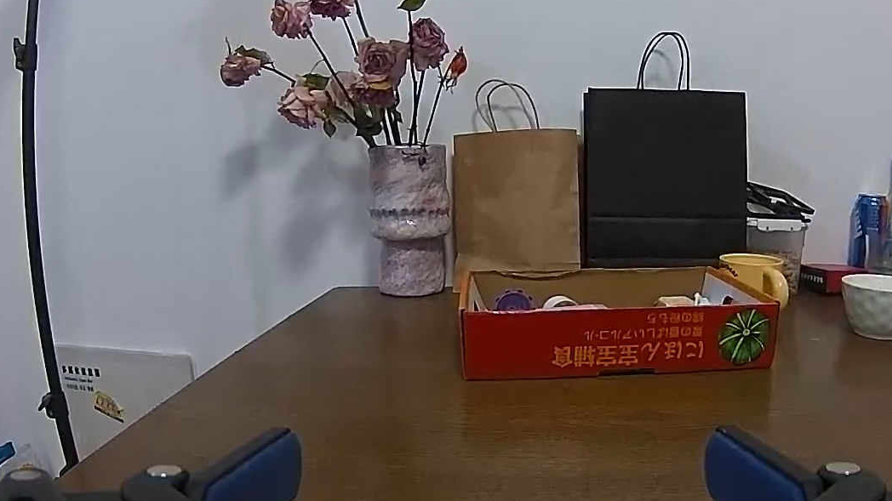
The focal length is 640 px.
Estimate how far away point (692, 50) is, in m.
1.014
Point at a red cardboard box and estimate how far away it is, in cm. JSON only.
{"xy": [628, 336], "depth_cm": 61.3}
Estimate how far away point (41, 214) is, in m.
1.161
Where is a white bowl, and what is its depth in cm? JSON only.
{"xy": [883, 304], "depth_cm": 68.5}
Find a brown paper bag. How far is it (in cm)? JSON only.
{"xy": [515, 182], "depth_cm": 101.6}
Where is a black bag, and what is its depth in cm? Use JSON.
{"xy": [666, 162], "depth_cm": 94.4}
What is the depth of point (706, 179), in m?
0.940
